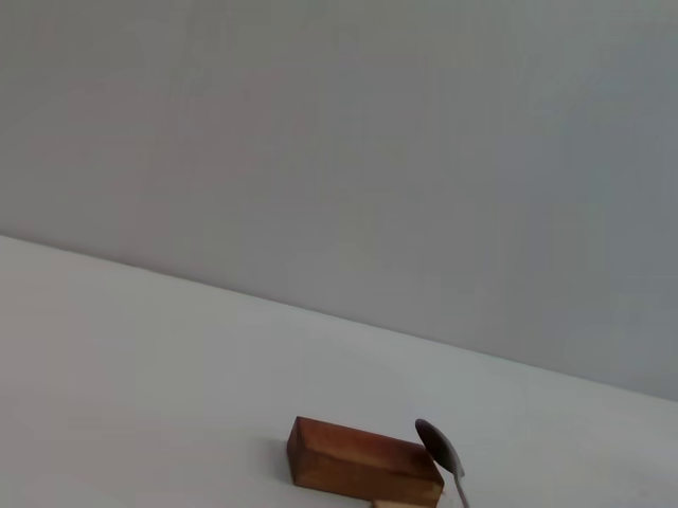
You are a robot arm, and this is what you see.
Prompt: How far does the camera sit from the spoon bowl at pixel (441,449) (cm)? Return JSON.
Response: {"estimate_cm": 27.6}

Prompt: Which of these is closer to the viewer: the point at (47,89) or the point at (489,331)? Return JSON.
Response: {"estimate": "point at (47,89)"}

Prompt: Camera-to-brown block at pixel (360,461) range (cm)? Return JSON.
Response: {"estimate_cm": 25.4}

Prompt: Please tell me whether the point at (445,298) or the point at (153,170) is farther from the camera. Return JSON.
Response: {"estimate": "point at (445,298)"}

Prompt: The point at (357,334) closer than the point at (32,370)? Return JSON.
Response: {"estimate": false}

